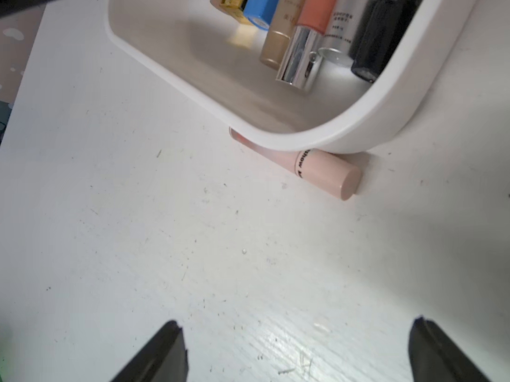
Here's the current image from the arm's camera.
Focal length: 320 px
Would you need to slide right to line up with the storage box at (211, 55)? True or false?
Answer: false
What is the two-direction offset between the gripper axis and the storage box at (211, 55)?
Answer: left by 69 mm, up by 42 mm
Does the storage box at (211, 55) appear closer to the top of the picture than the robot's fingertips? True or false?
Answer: true
